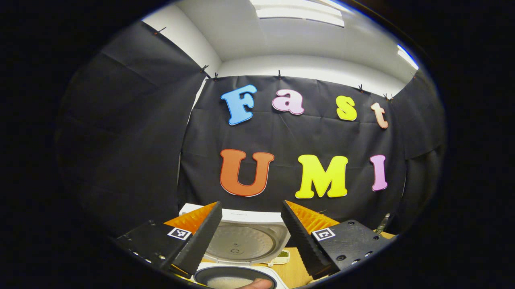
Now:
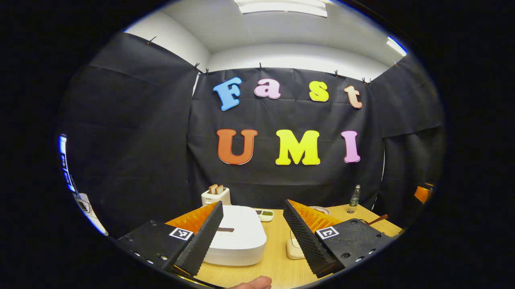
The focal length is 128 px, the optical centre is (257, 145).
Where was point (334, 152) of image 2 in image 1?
[362, 180]
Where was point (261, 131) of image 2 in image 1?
[279, 156]
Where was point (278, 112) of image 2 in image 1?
[301, 132]
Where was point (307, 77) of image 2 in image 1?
[333, 90]
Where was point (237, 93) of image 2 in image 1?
[250, 104]
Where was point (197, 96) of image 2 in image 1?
[201, 104]
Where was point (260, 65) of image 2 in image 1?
[279, 73]
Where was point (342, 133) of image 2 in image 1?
[371, 158]
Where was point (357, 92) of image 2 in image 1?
[382, 110]
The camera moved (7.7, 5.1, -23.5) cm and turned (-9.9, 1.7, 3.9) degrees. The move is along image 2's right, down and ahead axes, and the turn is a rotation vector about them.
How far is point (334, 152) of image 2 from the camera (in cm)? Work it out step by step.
Match in image 1: (362, 180)
Lens distortion: too large to triangulate
Depth ≈ 87.9 cm
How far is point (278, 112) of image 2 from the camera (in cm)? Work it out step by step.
Match in image 1: (301, 132)
Lens distortion: too large to triangulate
Depth ≈ 97.9 cm
